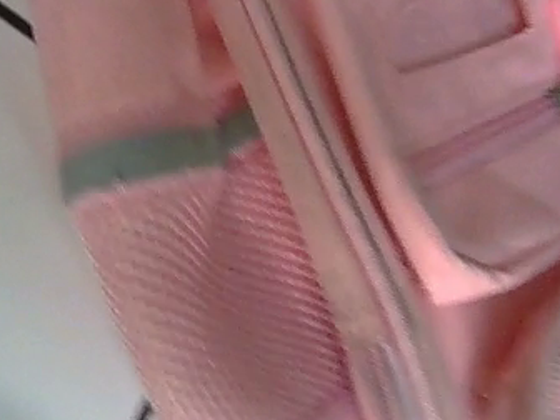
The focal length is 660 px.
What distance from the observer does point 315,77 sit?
161 millimetres

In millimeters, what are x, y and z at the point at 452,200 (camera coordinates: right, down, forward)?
(44, -2, 180)

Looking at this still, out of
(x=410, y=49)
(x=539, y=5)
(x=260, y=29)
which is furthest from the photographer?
(x=539, y=5)

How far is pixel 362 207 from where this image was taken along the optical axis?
0.16m

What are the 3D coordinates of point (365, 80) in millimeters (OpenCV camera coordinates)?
(20, -31, 164)

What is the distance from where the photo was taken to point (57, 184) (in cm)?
17.2

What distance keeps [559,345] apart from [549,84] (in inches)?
3.31

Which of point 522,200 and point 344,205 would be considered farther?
point 522,200

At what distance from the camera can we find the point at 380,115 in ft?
0.54

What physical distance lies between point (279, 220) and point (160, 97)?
4.2 cm

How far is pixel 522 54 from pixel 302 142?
0.09 meters

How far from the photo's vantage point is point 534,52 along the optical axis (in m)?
0.21

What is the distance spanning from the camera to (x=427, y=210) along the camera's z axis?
0.563ft

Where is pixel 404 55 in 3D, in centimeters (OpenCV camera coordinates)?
(3.2, -4.0, 17.8)

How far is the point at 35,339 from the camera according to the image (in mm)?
164

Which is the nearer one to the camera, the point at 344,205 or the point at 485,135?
the point at 344,205

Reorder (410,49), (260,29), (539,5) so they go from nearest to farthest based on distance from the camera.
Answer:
(260,29) → (410,49) → (539,5)

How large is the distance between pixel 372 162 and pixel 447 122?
0.03 m

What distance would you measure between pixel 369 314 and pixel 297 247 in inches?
0.92

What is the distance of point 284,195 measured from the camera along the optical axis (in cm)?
16.4

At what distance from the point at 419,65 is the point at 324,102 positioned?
3.5cm

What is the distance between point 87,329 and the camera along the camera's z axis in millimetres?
172

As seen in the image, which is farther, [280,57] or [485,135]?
[485,135]
